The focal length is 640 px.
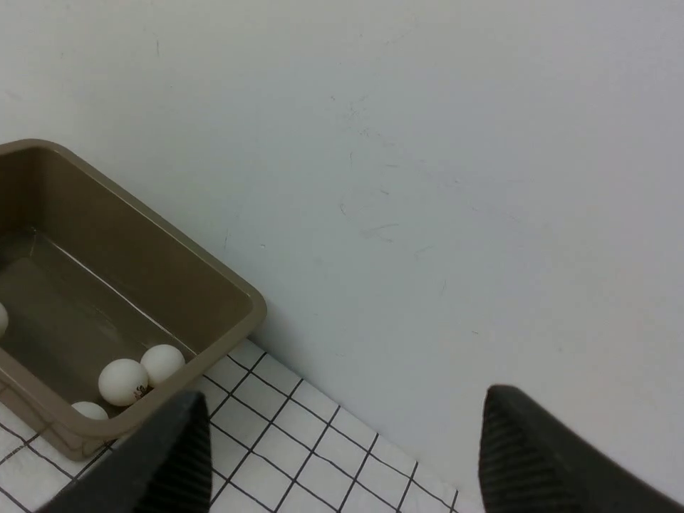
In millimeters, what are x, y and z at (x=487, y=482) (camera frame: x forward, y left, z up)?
(114, -26, -40)

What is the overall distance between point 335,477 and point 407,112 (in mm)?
338

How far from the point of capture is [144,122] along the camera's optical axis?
0.636 m

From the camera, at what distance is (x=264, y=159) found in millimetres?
597

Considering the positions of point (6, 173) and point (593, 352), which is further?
point (6, 173)

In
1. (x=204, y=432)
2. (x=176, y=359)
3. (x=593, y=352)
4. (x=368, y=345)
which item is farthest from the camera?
(x=368, y=345)

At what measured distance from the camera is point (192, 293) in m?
0.632

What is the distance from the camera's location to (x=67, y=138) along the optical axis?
0.688m

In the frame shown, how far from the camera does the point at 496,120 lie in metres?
0.496

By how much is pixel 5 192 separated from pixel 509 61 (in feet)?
1.576

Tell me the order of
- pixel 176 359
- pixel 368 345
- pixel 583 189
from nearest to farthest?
pixel 583 189
pixel 176 359
pixel 368 345

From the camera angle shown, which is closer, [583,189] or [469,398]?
[583,189]

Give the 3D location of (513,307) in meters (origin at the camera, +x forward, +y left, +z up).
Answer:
(0.553, -0.145, -0.043)

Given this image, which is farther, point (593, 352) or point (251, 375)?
point (251, 375)

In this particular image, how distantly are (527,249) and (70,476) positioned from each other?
1.324ft

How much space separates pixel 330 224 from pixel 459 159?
0.448 feet

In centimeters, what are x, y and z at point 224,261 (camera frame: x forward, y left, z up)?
(66.6, 12.1, -0.5)

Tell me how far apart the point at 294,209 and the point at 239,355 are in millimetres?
174

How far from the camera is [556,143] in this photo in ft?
1.593

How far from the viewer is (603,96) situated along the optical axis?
1.509 feet

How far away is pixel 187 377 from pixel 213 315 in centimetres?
13.5

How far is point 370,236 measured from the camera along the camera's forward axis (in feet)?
1.912

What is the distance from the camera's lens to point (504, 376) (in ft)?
1.914
